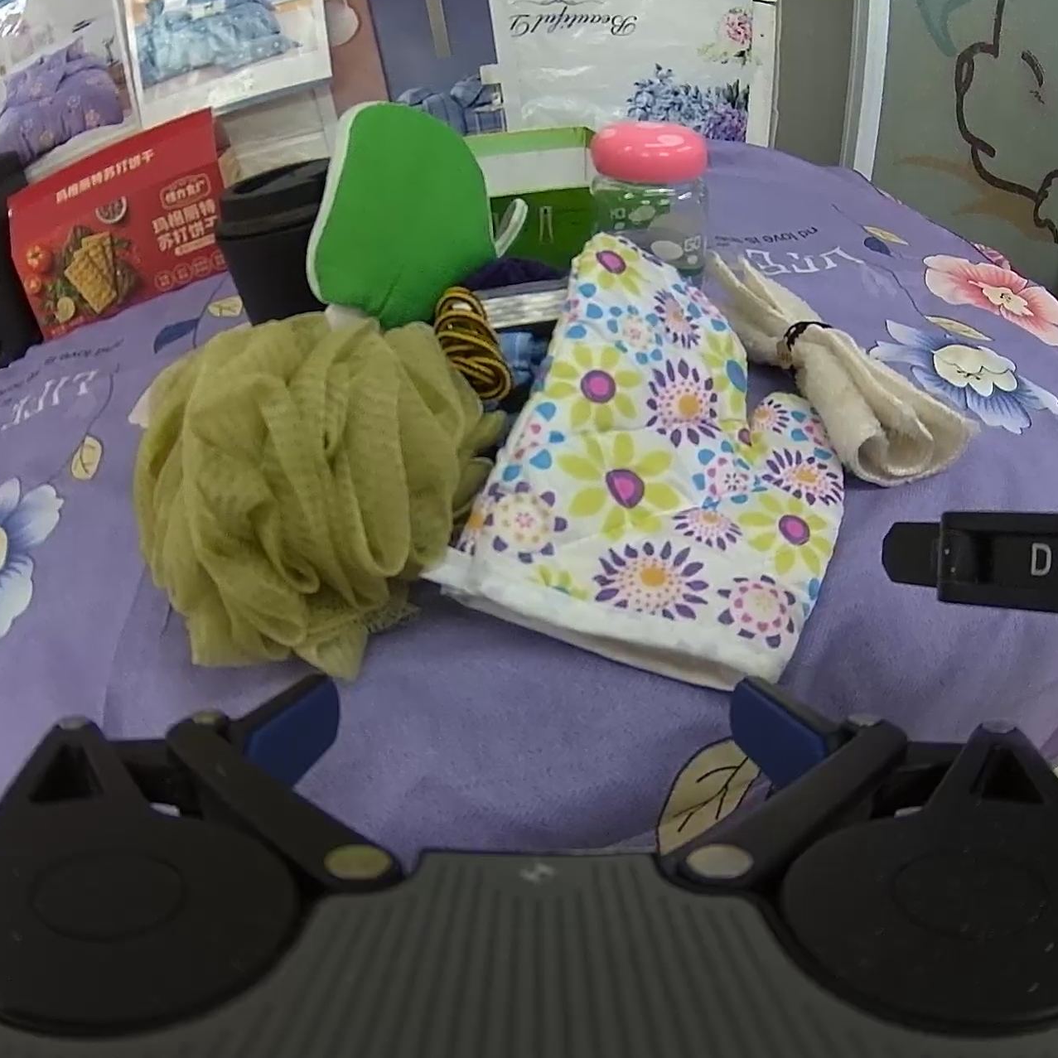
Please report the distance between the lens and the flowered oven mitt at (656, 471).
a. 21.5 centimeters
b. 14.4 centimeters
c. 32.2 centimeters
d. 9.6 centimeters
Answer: a
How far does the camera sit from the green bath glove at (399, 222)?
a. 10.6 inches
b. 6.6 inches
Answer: a
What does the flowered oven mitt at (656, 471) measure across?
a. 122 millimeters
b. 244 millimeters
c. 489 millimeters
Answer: a
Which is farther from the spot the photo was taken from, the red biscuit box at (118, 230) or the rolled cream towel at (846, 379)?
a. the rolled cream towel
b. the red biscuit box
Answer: b
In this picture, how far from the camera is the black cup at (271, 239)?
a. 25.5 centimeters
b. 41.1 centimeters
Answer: a
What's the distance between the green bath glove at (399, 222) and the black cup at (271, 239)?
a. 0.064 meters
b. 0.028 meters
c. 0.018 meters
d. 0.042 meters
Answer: a
